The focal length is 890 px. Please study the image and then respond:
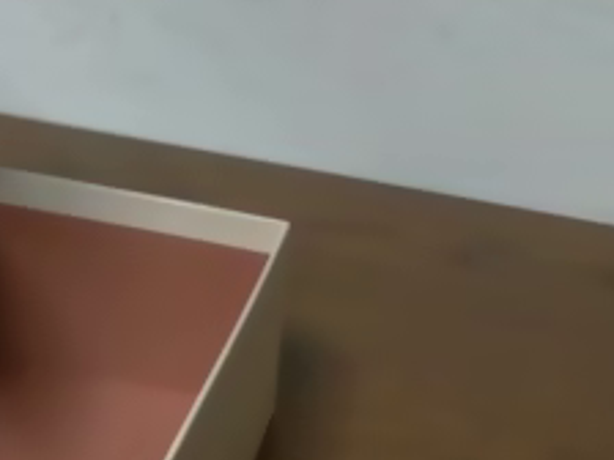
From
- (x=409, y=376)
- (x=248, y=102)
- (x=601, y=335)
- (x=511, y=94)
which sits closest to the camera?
(x=409, y=376)

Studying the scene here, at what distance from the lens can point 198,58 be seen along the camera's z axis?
0.614 metres

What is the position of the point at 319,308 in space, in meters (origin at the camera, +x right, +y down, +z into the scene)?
(0.008, 0.041, 0.466)

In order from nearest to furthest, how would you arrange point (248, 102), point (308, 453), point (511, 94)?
point (308, 453) < point (511, 94) < point (248, 102)

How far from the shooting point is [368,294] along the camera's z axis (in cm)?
48.2

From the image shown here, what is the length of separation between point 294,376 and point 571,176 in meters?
0.278

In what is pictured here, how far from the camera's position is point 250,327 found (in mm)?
301

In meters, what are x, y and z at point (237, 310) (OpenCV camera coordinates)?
(-0.027, 0.033, 0.366)

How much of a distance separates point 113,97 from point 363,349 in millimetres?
294

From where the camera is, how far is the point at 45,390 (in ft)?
1.278

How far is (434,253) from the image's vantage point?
1.745ft

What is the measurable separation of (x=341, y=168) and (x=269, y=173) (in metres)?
0.049

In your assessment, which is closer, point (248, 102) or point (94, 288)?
point (94, 288)

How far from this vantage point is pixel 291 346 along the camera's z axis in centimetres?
43.3

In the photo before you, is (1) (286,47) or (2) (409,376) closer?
(2) (409,376)

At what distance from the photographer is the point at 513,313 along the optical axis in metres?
0.476

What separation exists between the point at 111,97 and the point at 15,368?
0.280m

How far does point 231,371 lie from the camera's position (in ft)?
0.906

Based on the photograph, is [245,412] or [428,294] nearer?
[245,412]

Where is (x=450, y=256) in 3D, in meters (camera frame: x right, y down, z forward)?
(0.087, 0.016, 0.530)

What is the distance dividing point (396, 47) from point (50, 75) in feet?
0.767

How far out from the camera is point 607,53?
21.76 inches

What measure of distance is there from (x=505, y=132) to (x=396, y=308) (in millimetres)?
179
